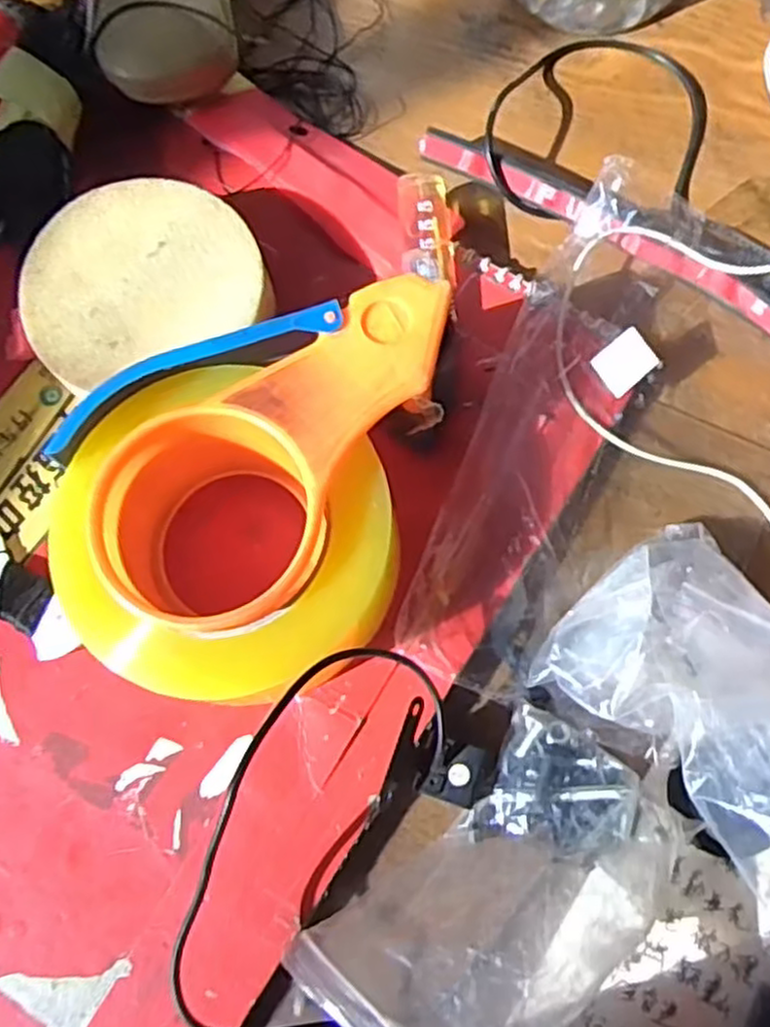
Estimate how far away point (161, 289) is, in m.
0.301
